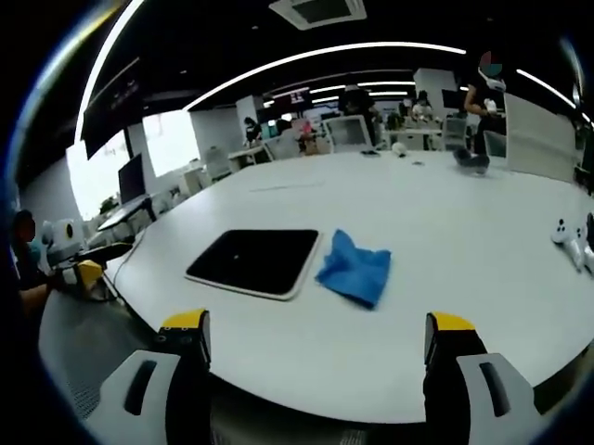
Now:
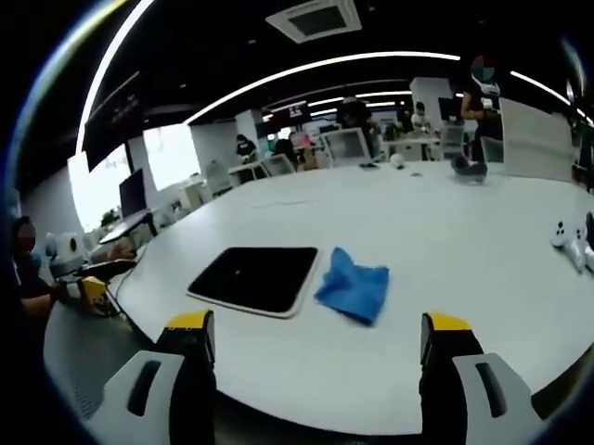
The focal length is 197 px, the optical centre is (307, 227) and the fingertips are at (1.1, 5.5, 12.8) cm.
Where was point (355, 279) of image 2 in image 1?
[357, 262]
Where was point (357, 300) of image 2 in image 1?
[359, 283]
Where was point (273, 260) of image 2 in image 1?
[273, 243]
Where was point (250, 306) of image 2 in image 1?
[249, 288]
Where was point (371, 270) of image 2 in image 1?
[373, 253]
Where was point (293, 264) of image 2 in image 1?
[294, 247]
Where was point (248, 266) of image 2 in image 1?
[247, 249]
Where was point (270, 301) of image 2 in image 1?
[270, 283]
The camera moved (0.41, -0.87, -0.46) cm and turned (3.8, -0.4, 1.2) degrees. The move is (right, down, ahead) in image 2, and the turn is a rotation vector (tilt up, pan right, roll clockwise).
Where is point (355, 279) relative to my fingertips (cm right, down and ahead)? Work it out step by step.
In image 1: (357, 262)
Lens distortion: small
Corrected for the turn = (357, 262) rotated by (-3.8, 0.4, -1.2) degrees = (360, 275)
Disparity in x = 360 - 355 = 5 px, too small to triangulate
Depth ~ 24.7 cm
Right of the camera ~ 6.3 cm
Down from the camera ~ 6.9 cm
Offset = (right, down, depth) - fingertips = (6.3, 6.9, 24.7) - (1.1, 5.5, 12.8) = (5.2, 1.4, 11.9) cm
Between the fingers? no
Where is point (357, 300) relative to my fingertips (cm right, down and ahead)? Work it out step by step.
In image 1: (359, 283)
Lens distortion: small
Corrected for the turn = (359, 283) rotated by (-3.8, 0.4, -1.2) degrees = (363, 296)
Disparity in x = 363 - 357 = 6 px, too small to triangulate
Depth ~ 21.7 cm
Right of the camera ~ 5.9 cm
Down from the camera ~ 8.8 cm
Offset = (right, down, depth) - fingertips = (5.9, 8.8, 21.7) - (1.1, 5.5, 12.8) = (4.8, 3.3, 8.9) cm
Between the fingers? no
